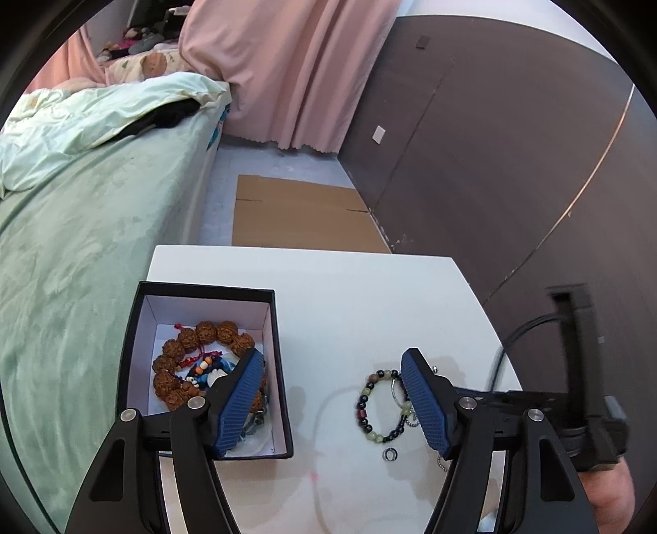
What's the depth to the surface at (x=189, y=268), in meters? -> Roughly 0.231 meters from the viewpoint.
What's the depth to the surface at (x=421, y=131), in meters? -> Roughly 0.883 meters from the viewpoint.
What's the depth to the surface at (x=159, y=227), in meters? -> Roughly 0.275 meters from the viewpoint.
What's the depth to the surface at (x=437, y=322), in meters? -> Roughly 0.295 meters from the viewpoint.
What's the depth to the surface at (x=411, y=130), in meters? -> Roughly 0.937 meters from the viewpoint.
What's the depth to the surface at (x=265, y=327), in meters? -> Roughly 0.193 meters from the viewpoint.
